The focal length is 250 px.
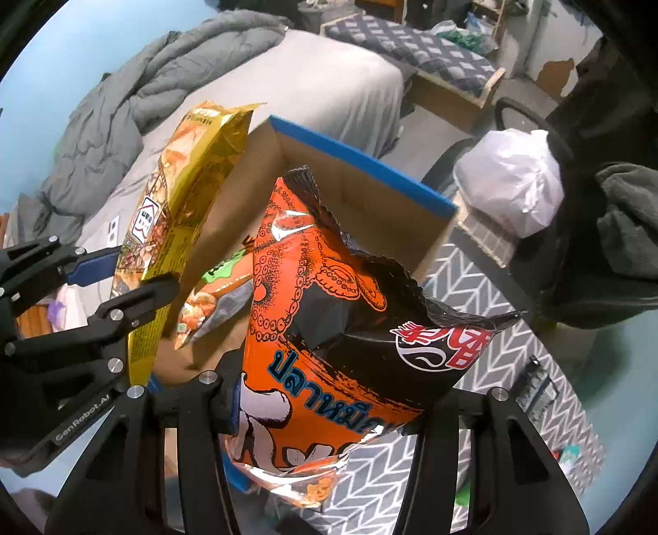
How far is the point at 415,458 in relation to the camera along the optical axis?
0.164 ft

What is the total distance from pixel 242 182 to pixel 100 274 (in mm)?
204

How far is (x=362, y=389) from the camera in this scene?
63mm

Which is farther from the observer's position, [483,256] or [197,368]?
[483,256]

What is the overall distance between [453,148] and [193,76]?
1.13 m

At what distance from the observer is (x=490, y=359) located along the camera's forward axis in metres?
0.24

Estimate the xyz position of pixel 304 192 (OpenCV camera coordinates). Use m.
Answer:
(-0.005, -0.028, 0.092)

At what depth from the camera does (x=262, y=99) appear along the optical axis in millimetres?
777

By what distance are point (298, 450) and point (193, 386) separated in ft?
0.13

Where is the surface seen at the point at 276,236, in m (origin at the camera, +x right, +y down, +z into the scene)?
(-0.014, -0.010, 0.086)

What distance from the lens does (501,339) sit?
0.25m

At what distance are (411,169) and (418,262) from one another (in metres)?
1.03

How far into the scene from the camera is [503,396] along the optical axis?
2.39 inches

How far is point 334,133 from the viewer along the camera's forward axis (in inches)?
32.83

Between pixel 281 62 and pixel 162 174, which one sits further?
pixel 281 62

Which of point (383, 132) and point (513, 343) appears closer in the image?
point (513, 343)

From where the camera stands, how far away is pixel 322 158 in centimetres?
25.8
